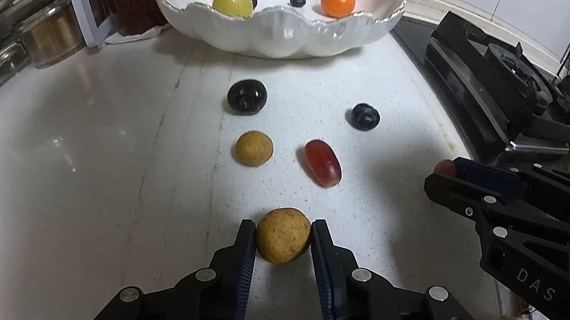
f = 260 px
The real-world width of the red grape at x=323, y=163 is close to 0.7 inches.
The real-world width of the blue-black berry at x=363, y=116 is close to 0.9 inches.
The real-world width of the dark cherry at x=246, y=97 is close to 1.1 inches.
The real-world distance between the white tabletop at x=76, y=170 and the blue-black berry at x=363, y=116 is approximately 8.8 inches.
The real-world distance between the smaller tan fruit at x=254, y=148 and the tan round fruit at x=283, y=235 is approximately 2.4 inches.
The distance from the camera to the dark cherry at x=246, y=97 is 6.9 inches.
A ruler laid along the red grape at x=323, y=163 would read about 1.2 inches.
